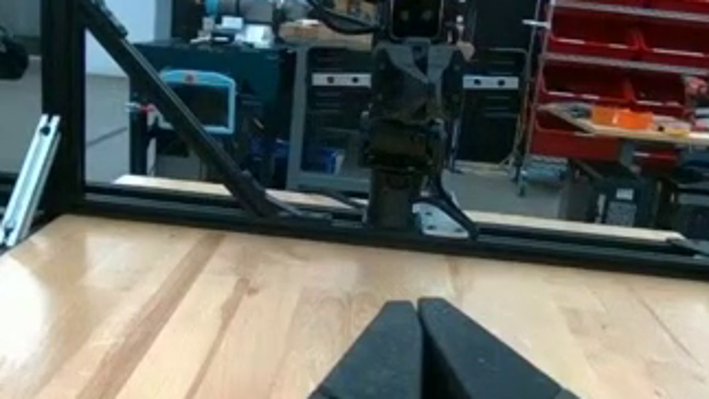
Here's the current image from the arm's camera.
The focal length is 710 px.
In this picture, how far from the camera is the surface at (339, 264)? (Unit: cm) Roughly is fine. 69 centimetres
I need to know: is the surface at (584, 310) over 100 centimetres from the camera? no
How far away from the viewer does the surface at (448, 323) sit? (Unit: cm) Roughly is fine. 10 centimetres
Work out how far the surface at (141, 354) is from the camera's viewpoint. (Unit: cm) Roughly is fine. 48 centimetres
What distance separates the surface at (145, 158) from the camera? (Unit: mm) 2812 millimetres
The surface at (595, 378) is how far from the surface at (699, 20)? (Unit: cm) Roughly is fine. 379 centimetres
